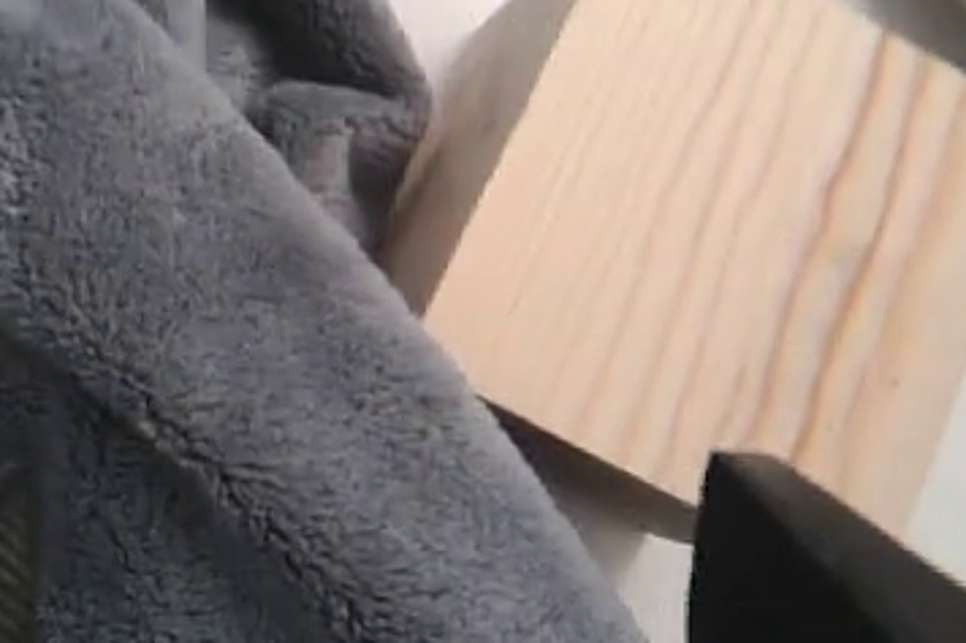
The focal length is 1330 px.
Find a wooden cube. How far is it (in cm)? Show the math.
Location: (706, 218)
Endpoints: (600, 458), (828, 2)
Size in pixels = √((828 - 600)² + (458 - 2)²) = 510 px
Real size ≈ 8.0 cm
Distance from the camera = focal length · real size / size in pixels = 1330 · 8.0 / 510 = 20.9 cm
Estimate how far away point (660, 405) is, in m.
0.192
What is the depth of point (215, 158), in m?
0.195
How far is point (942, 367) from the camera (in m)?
0.201
